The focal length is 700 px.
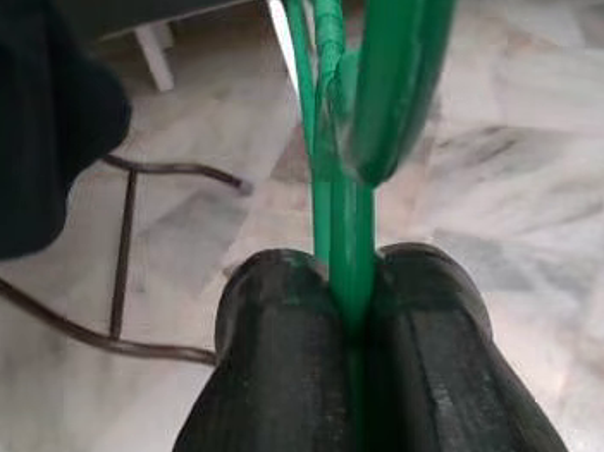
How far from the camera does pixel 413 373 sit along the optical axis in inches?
2.58

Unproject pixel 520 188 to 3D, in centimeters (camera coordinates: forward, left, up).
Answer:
(119.3, -38.0, 6.5)

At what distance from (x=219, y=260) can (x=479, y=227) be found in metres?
0.445

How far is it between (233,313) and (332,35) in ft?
0.153

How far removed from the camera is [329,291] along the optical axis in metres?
0.084

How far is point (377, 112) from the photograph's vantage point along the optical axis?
6.5 cm

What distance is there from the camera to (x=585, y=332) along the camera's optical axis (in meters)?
0.947

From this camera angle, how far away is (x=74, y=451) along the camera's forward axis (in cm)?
95.9

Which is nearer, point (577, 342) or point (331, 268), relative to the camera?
point (331, 268)

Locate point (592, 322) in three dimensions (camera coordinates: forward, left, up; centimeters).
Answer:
(95.9, -40.7, -13.4)

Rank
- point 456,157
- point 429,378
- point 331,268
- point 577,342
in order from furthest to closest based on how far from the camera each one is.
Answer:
point 456,157
point 577,342
point 331,268
point 429,378

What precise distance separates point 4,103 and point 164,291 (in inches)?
29.75

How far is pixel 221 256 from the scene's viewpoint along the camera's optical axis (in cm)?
121.3

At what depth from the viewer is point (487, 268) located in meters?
1.069

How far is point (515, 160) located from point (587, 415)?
0.527 metres

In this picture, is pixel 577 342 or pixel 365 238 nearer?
pixel 365 238

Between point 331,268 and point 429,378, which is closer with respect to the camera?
point 429,378

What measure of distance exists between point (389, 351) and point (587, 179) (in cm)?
120.4

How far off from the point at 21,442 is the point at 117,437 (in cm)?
14.7

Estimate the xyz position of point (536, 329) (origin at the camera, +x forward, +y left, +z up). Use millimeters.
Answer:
(968, -331, -145)

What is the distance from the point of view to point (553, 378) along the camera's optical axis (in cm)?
90.8

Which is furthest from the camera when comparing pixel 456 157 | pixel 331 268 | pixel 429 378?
pixel 456 157

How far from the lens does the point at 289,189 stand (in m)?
1.319
